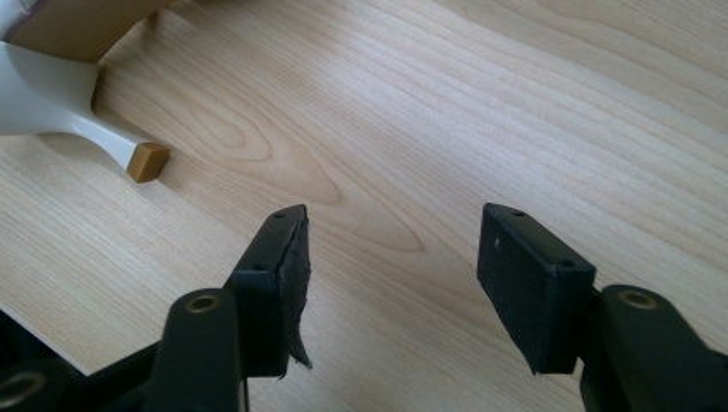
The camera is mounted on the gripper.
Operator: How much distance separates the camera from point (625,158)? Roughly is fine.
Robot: 0.15 meters.
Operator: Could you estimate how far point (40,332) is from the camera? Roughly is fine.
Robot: 0.16 meters.
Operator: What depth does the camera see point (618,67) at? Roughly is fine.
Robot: 0.16 meters.
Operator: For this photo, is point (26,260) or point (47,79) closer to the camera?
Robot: Point (47,79).
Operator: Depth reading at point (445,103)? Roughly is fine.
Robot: 0.16 meters.
